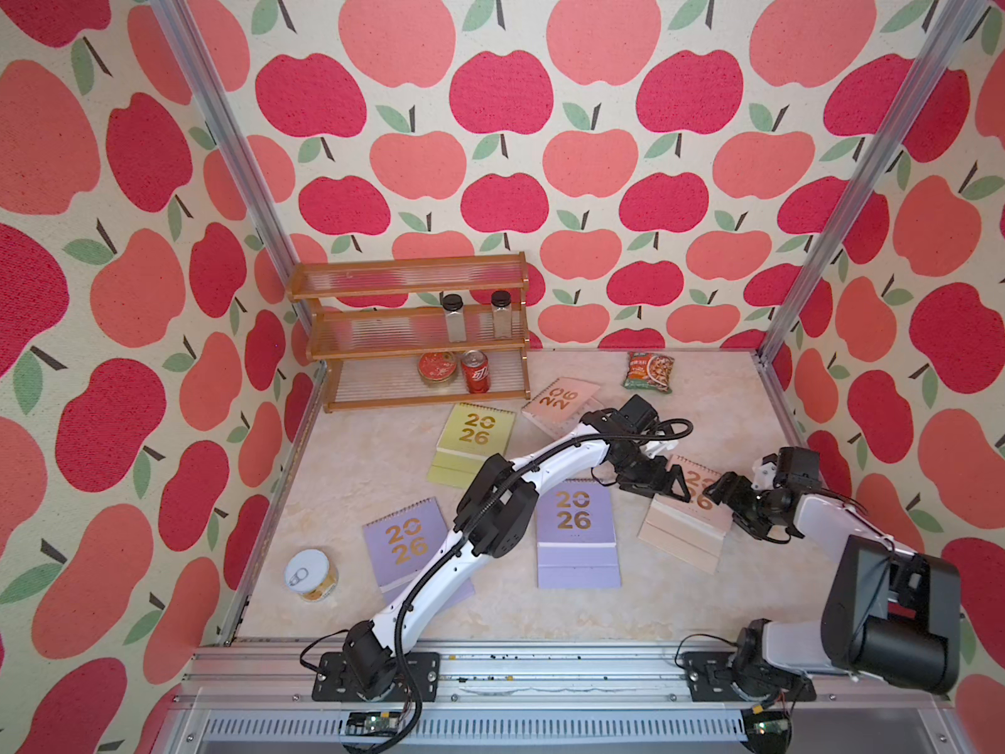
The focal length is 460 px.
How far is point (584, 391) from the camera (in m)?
1.07
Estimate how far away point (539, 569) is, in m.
0.85
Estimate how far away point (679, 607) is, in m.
0.83
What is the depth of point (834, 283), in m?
1.01
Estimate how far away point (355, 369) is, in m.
1.19
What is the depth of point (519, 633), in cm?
80.1
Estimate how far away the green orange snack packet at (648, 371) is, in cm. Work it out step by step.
Opposite edges: (625, 368), (671, 374)
True size ≈ 11.4 cm
Size in pixels = √((671 − 625)² + (374 − 368)²) = 46 px
Distance = focal length × true size ÷ size in pixels = 460 × 11.4 ÷ 46 = 114.0 cm
